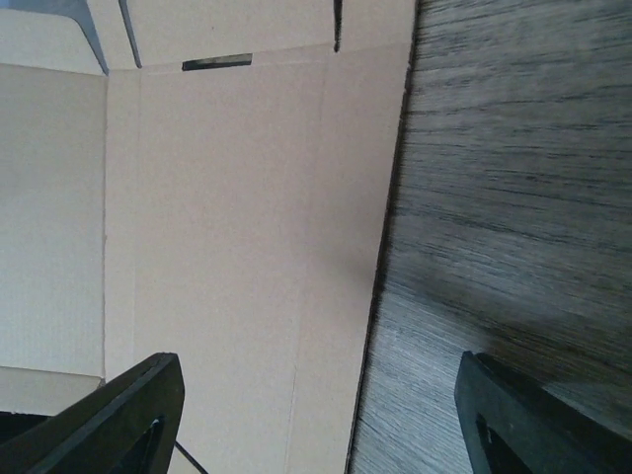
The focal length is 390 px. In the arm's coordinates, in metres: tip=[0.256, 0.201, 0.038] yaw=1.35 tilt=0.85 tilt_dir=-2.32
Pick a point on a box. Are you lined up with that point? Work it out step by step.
Box: at (238, 170)
Where the gripper would land, going straight down: (388, 348)
Gap right in the image: about -0.074 m
Gap up in the image: about 0.059 m
Image right, in the arm's axes = (cos(yaw), sin(yaw)) = (cos(1.35), sin(1.35)) = (0.219, 0.976)
Image up, in the arm's axes = (-sin(yaw), cos(yaw)) = (-0.976, 0.219)
Move = gap right * image right + gap up * image up = -0.074 * (0.219, 0.976) + 0.059 * (-0.976, 0.219) = (-0.074, -0.059) m
Target = tip + move = (0.256, 0.201) + (-0.074, -0.059) = (0.182, 0.142) m
Length of the move = sqrt((-0.074)^2 + (-0.059)^2) = 0.095 m
Lined up (within 0.02 m)? 0.095 >= 0.02, so no
